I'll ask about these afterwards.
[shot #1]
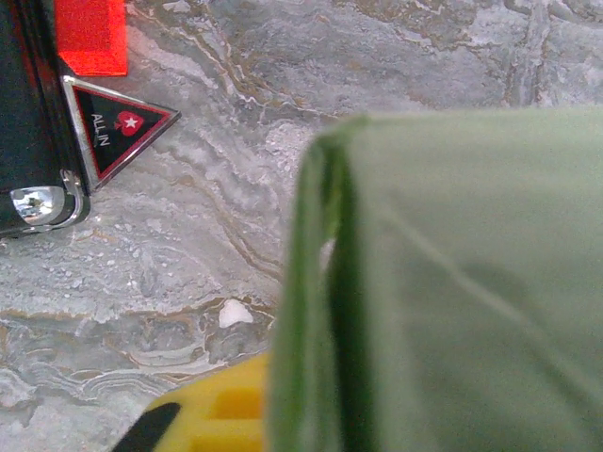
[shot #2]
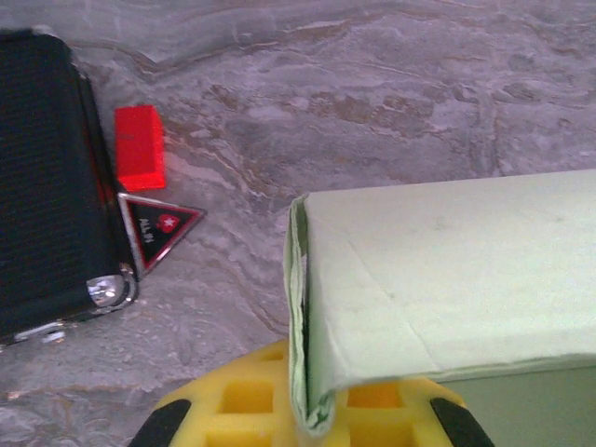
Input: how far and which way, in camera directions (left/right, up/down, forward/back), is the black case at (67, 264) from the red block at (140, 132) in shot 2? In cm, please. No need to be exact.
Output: left 1cm, then down 9cm, then back 7cm
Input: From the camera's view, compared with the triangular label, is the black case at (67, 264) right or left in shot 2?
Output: left
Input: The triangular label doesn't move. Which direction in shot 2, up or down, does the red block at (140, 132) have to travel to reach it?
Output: down
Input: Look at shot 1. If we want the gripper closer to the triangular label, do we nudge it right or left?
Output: left
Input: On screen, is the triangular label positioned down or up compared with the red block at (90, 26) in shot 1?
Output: down
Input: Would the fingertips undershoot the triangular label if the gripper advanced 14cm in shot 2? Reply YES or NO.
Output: YES
